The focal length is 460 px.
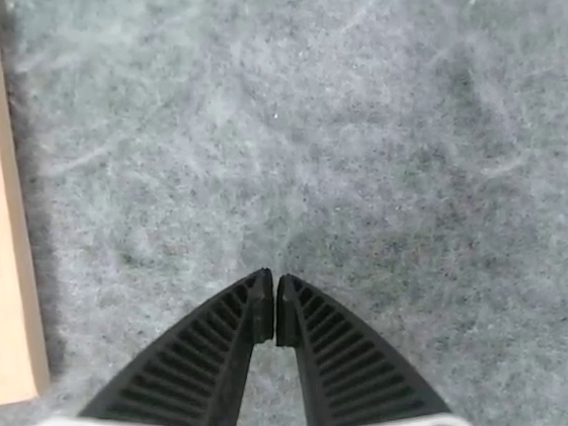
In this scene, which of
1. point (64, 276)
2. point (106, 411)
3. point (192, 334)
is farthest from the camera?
point (64, 276)

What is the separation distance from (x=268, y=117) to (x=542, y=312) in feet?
0.36

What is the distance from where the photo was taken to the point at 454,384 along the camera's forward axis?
0.15m

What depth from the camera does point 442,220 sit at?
14.8 centimetres

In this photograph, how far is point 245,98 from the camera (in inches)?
5.67

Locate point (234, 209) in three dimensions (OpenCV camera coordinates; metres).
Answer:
(-0.015, -0.001, 0.144)

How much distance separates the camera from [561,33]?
0.15 metres

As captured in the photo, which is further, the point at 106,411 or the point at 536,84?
the point at 536,84

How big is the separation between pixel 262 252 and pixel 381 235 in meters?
0.04

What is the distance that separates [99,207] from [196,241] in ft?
0.10

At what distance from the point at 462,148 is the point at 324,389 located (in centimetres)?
9.5

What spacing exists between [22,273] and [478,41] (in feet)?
0.51

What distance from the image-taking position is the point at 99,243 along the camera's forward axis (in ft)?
0.46

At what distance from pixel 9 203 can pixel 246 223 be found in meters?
0.07

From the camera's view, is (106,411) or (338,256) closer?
(106,411)

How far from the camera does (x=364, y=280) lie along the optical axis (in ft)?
0.48

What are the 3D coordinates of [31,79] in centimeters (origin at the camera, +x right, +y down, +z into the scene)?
(-7.6, -4.0, 14.0)

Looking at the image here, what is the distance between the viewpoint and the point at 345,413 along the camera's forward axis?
8.2 centimetres

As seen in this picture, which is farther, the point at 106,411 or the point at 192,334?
the point at 192,334

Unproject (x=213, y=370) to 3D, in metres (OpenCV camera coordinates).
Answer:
(-0.014, 0.032, 0.094)

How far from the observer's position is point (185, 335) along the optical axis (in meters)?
0.10

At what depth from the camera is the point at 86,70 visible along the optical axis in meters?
0.14

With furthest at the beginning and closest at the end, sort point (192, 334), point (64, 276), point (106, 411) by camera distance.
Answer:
point (64, 276) → point (192, 334) → point (106, 411)
